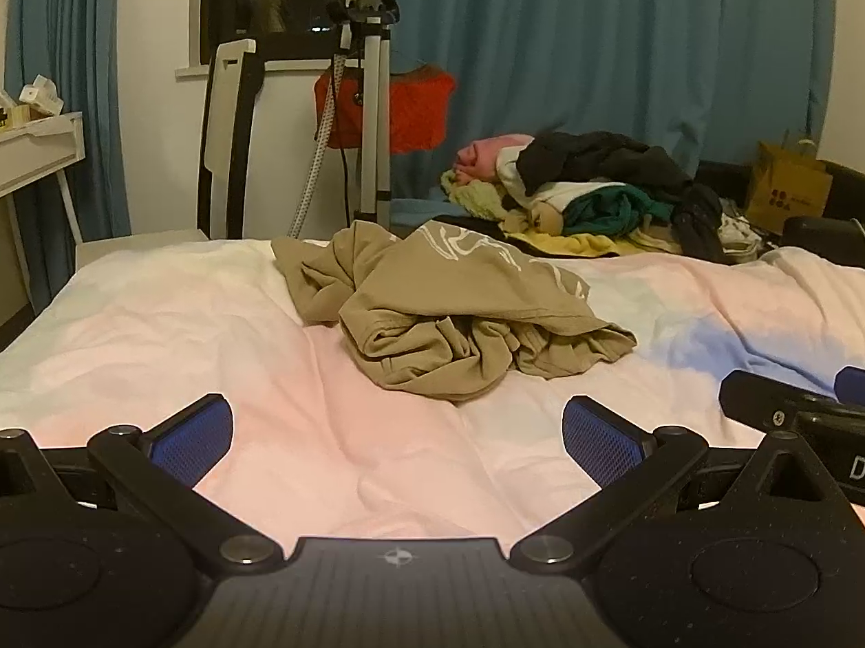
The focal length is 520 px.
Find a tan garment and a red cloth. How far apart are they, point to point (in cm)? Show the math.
Tan garment: at (438, 311), depth ~ 41.4 cm
Red cloth: at (419, 93), depth ~ 116.0 cm
Gap in the image plane ~ 46.3 cm
Depth gap = 116.0 - 41.4 = 74.6 cm
Distance = sqrt(gap in the image plane**2 + depth gap**2) = sqrt(46.3**2 + 74.6**2) = 87.8 cm
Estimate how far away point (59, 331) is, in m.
0.428
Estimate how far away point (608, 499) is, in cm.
7.0
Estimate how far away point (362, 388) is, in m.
0.397
